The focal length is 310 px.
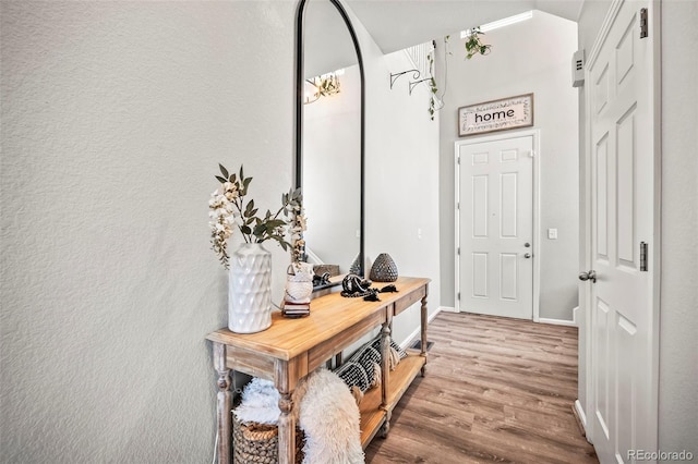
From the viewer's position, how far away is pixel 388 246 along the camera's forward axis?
2648 mm

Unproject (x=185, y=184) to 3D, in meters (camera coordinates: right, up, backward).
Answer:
(-0.54, 0.16, -1.02)

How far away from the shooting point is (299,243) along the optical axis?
130 cm

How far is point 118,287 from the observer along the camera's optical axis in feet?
2.75

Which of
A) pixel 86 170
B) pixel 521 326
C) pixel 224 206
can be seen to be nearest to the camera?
pixel 86 170

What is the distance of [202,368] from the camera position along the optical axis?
1.08m

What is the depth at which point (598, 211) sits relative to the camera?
1.51 m

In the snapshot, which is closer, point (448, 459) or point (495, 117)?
point (448, 459)

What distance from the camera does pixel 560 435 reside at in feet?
5.59

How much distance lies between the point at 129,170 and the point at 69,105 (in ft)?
0.62

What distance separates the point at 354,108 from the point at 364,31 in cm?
65

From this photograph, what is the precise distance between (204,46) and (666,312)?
68.0 inches

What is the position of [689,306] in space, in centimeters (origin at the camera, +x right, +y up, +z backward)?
(94, -21, -84)

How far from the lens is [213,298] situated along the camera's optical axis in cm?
112

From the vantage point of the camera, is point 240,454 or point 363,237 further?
point 363,237

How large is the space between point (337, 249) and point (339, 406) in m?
0.91

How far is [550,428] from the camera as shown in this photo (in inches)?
69.4

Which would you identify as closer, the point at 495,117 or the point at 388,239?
the point at 388,239

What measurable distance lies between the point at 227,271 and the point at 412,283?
4.48 feet

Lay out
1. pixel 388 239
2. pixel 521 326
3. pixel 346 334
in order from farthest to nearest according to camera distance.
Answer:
pixel 521 326 > pixel 388 239 > pixel 346 334

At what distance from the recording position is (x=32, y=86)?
68 cm

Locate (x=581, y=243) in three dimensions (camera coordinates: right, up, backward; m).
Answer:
(1.40, -0.07, -1.84)

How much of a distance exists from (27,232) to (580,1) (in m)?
2.74
